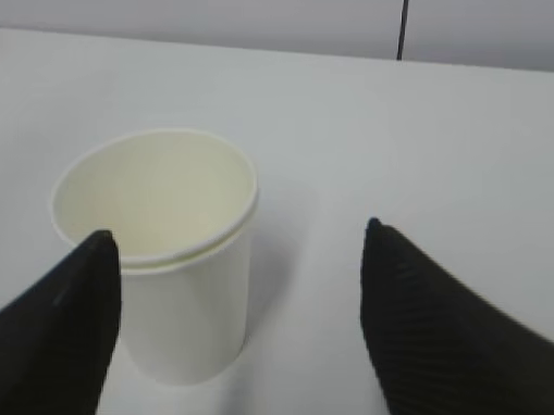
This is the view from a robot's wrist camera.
which way to nudge the arm for the paper cup located at 173,191, left or right
Answer in a sentence.
Compared with the jaws, the paper cup located at 173,191 is off to the left.
From where this photo was taken, how far away is the paper cup located at 173,191? Answer in a sentence.
The photo places the paper cup located at 173,191 at a depth of 0.242 metres.
